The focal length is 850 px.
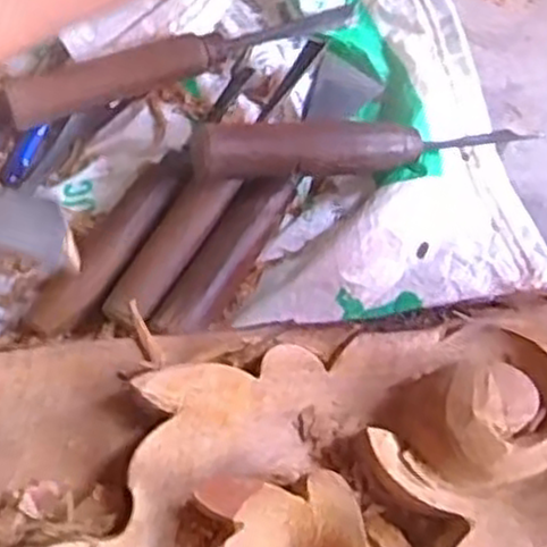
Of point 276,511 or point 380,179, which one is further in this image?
point 380,179

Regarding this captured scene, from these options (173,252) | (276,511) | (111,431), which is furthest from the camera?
(173,252)

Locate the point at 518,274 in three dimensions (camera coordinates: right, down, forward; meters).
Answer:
(0.132, 0.000, 0.475)

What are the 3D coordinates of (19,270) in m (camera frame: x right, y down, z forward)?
(-0.144, -0.002, 0.473)

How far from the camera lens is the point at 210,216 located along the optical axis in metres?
0.465

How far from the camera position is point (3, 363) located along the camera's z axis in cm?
32.0

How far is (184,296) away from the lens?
0.439 meters

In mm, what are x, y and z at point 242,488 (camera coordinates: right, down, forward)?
(-10, 68, 274)

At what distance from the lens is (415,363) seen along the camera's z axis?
1.045ft

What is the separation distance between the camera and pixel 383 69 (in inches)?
20.33

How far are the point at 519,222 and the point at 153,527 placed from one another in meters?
0.301

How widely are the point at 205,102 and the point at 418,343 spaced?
0.777 feet

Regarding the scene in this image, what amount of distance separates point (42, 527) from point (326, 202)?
25.9cm

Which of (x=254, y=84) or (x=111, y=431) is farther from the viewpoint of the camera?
(x=254, y=84)

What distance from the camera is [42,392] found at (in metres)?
0.315

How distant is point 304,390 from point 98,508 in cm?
8.3

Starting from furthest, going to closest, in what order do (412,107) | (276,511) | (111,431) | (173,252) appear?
(412,107)
(173,252)
(111,431)
(276,511)

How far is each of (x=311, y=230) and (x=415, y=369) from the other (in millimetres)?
176

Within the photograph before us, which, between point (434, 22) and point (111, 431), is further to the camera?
point (434, 22)

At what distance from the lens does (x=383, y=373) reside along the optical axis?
31.7 cm

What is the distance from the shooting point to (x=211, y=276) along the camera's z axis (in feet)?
1.461

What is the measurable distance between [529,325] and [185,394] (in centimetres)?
12.9

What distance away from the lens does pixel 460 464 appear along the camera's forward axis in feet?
0.979
